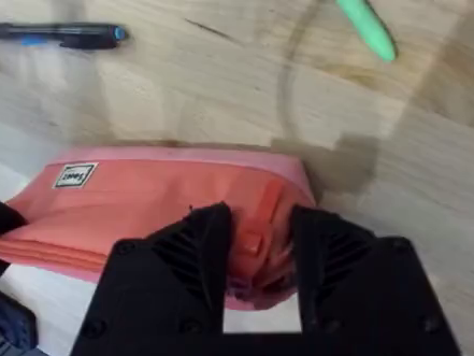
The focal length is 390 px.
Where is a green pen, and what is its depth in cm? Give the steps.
Location: (367, 26)
Opposite edges: (359, 34), (381, 19)
Apparent size = √((381 - 359)² + (34 - 19)²) = 27 px
Actual size ≈ 1.2 cm
Distance = focal length × actual size / apparent size = 390 × 1.2 / 27 = 17.3 cm
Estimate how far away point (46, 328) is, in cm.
47.1
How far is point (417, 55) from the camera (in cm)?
19.5
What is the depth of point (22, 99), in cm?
31.8
